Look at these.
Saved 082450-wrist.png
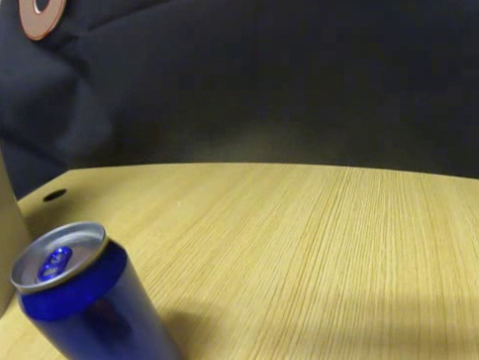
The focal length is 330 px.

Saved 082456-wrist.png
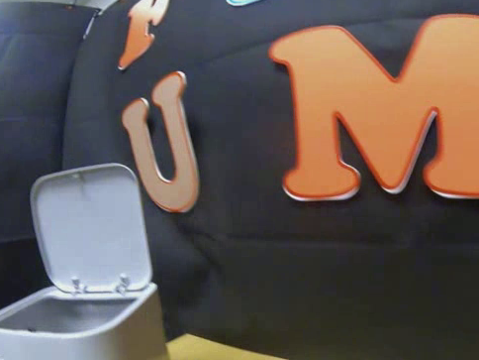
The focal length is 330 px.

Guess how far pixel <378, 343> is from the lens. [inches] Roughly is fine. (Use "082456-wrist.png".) 16
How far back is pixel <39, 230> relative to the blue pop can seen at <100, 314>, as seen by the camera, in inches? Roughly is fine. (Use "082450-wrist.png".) 11
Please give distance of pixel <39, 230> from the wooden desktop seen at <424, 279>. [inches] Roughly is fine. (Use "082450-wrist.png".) 19
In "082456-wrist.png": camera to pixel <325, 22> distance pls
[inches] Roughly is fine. 17
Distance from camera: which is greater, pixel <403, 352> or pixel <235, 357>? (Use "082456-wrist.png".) pixel <235, 357>
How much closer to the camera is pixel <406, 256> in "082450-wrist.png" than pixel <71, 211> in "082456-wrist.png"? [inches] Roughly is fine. 8
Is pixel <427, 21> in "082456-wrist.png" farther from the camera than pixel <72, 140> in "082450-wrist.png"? No
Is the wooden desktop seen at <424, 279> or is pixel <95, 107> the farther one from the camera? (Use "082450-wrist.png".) pixel <95, 107>
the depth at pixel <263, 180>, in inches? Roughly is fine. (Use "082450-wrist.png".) 16
